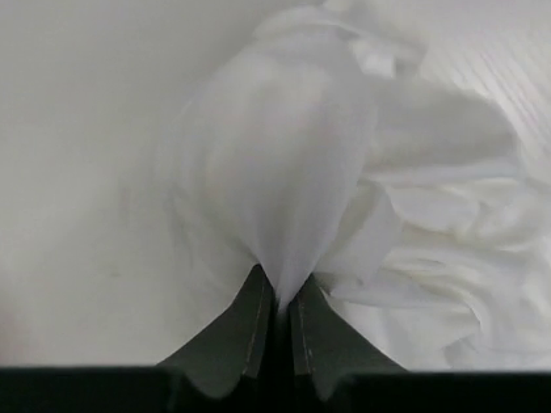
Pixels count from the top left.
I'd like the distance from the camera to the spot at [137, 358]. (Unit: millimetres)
298 mm.
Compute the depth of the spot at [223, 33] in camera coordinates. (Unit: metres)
0.269 m.
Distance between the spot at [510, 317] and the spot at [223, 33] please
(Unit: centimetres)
20.3 cm.
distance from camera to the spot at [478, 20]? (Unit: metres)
0.239 m.
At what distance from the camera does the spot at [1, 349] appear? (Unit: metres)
0.321 m.
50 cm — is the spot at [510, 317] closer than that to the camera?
Yes.
